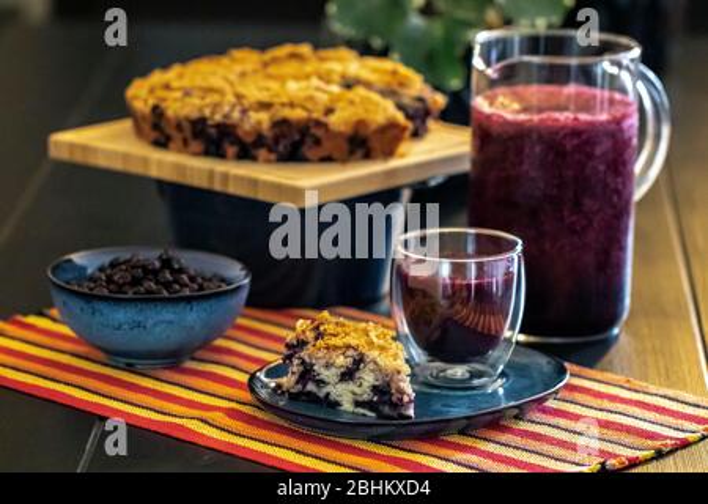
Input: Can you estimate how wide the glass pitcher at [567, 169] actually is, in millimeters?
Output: 137mm
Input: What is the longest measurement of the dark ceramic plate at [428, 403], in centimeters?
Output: 19.3cm
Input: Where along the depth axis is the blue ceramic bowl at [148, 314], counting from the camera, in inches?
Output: 66.9in
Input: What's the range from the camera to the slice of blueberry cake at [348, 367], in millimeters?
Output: 1602mm
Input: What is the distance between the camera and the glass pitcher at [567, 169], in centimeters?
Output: 177.6cm
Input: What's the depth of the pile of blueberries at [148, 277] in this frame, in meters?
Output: 1.726m
